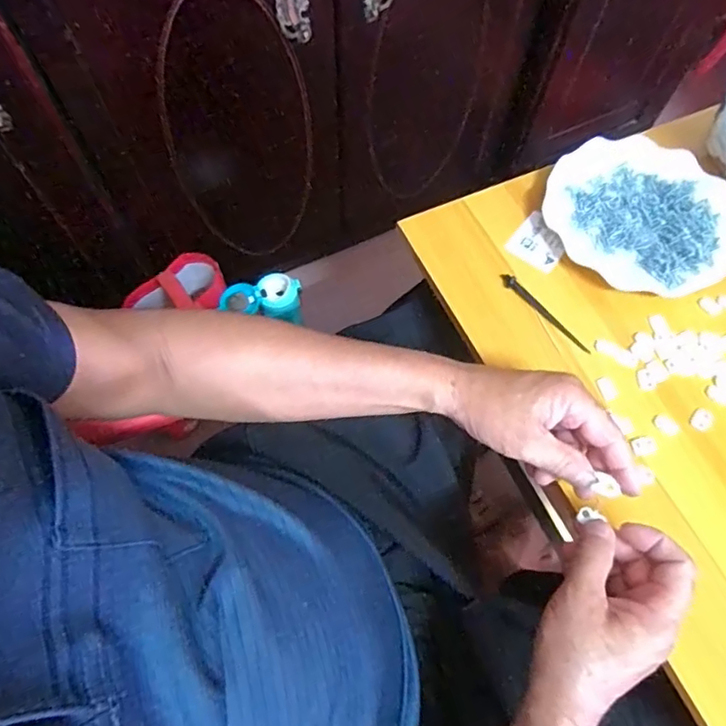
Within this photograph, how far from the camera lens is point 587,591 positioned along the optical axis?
1.136 ft

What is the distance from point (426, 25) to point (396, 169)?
241 millimetres

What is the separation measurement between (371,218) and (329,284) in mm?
152

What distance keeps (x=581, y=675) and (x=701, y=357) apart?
0.985ft

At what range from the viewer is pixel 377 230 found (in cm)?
105.8

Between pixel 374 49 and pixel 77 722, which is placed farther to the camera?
pixel 374 49

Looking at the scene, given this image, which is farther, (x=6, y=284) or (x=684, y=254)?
(x=684, y=254)

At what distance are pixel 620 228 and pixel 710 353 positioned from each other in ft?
0.471

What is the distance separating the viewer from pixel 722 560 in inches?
16.54

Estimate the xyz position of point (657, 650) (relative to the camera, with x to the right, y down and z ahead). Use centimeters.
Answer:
(17.8, 17.3, 33.5)

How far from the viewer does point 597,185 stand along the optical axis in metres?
0.556

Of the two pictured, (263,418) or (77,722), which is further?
(263,418)

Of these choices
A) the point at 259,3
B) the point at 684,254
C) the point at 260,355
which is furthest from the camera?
the point at 259,3

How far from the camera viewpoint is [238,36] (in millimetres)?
624

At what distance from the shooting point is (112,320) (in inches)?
14.75

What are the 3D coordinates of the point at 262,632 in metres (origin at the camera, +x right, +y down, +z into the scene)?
(-0.054, 0.145, 0.303)

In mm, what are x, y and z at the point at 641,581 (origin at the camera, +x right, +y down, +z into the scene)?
(185, 145, 368)

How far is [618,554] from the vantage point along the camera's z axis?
0.386m

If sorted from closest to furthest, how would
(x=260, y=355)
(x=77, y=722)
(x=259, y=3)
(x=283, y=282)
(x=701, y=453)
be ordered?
(x=77, y=722), (x=260, y=355), (x=701, y=453), (x=259, y=3), (x=283, y=282)

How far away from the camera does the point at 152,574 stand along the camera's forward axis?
10.72 inches

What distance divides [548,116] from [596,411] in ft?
2.489

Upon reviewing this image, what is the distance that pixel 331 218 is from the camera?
0.997 metres

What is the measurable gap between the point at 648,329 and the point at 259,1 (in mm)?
530
